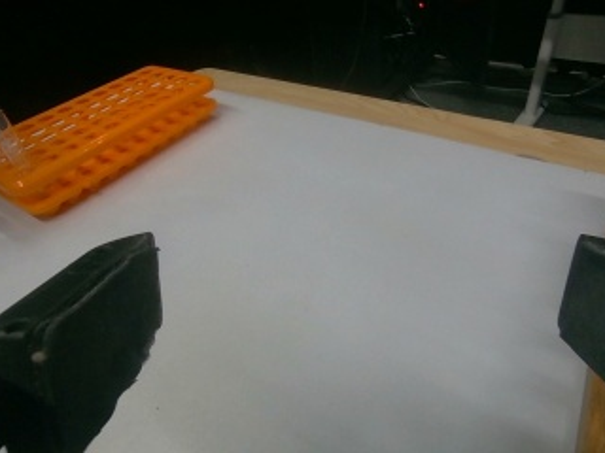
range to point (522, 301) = 25.7 cm.
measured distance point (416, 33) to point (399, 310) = 186.1 cm.
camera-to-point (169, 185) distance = 40.7 cm.
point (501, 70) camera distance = 194.1 cm.
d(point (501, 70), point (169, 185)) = 201.5 cm.
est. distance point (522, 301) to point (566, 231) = 8.2 cm.
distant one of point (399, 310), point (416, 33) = Point (416, 33).
